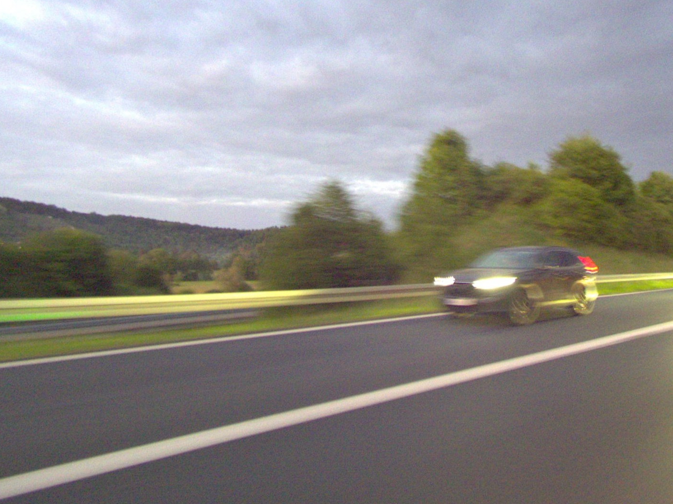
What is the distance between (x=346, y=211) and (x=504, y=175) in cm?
1340

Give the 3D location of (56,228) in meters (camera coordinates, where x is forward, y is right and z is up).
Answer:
(62.02, -34.64, 2.87)

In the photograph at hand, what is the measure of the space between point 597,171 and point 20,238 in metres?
64.1

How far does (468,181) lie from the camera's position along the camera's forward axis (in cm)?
3738

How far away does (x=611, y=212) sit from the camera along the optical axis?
34.1m

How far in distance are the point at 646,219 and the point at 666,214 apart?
6873mm

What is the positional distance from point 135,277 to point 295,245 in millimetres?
57827

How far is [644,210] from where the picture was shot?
3834cm

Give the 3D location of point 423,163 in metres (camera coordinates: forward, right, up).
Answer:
(38.19, 7.10, 6.92)

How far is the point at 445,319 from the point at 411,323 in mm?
1017

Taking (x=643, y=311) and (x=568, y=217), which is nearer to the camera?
(x=643, y=311)

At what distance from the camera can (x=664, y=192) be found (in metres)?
48.8

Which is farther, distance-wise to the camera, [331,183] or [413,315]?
[331,183]

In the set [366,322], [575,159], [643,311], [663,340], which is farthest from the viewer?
[575,159]

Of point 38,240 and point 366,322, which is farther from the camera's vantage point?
point 38,240

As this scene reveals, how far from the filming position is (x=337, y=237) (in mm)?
30753

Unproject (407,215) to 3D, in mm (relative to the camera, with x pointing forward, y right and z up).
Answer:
(28139, 4260, 2089)

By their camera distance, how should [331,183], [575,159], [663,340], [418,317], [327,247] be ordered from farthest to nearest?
[575,159], [331,183], [327,247], [418,317], [663,340]

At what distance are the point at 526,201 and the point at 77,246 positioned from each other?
168 ft

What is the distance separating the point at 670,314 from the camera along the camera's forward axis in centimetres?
1079

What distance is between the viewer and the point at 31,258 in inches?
2198

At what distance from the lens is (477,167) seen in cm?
3862

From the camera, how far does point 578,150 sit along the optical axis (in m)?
36.5
